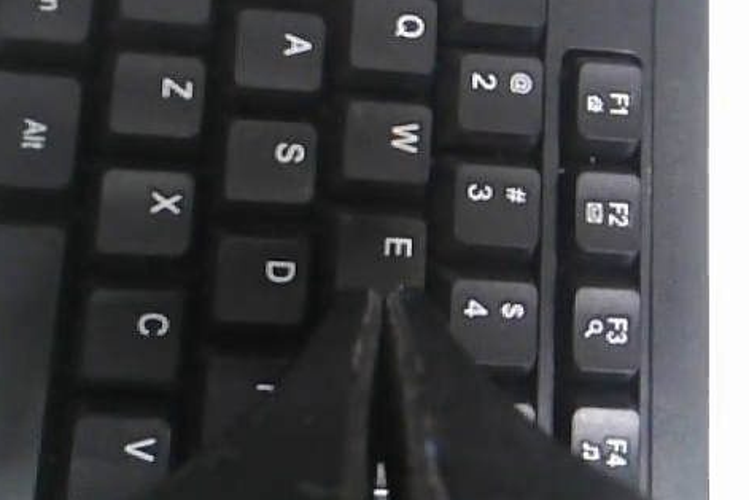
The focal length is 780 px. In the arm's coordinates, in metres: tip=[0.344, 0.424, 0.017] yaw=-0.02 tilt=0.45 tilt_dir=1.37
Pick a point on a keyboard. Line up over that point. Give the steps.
Keyboard: pixel (220, 72)
Going straight down, the gripper lands at: (378, 381)
Offset right in the image ≈ -0.027 m
Offset up in the image ≈ 0.049 m
Image right, in the arm's axes = (cos(yaw), sin(yaw)) = (cos(-0.02), sin(-0.02)) = (1.000, -0.020)
Image up, in the arm's axes = (-sin(yaw), cos(yaw)) = (0.020, 1.000)
Move = offset right × image right + offset up × image up = -0.027 × (1.000, -0.020) + 0.049 × (0.020, 1.000) = (-0.026, 0.050) m
New position = tip + move = (0.344, 0.424) + (-0.026, 0.050) = (0.318, 0.474) m
Distance to move = √((-0.026)² + 0.050²) = 0.056 m
Lined up to begin with (within 0.02 m)? 0.056 ≥ 0.02, so no
